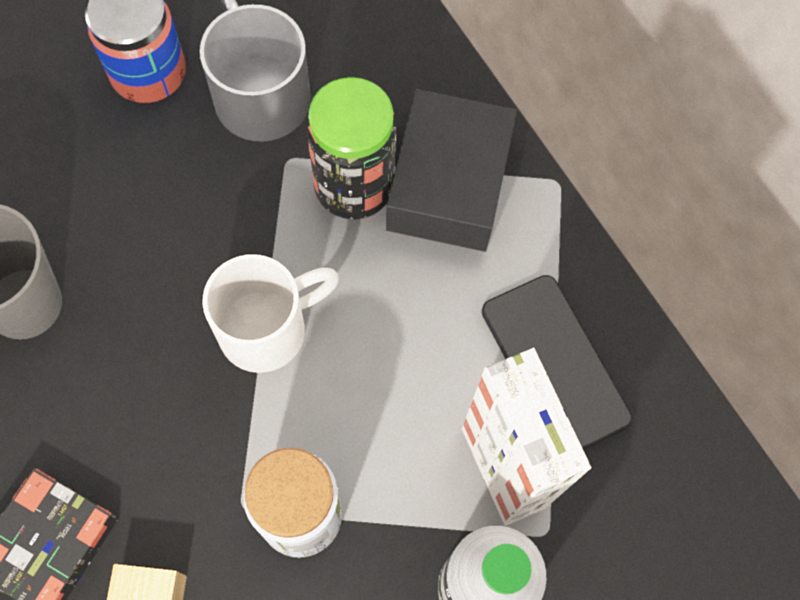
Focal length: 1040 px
closer to camera: the box at pixel (450, 170) or the surface at (543, 130)? the box at pixel (450, 170)
Estimate the distance between the camera and the mug at pixel (256, 65). 95.2 centimeters
What distance separates the phone at pixel (560, 355) from the camera? 86.4 centimeters
